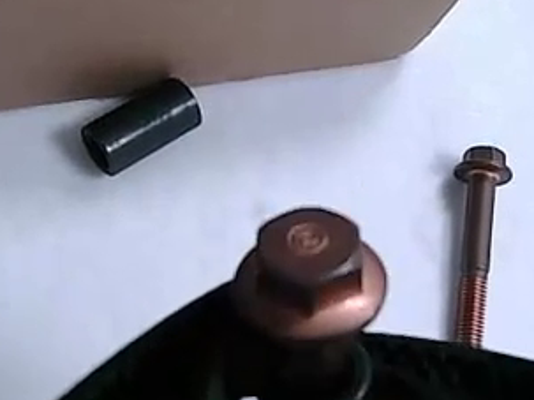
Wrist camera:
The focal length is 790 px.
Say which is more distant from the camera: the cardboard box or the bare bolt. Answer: The bare bolt.
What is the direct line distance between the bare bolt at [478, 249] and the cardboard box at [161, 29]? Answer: About 12.7 cm.
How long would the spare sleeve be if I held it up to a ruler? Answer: About 3.6 cm.
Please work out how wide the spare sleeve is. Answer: About 1.8 cm.
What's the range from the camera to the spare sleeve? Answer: About 24.4 cm.
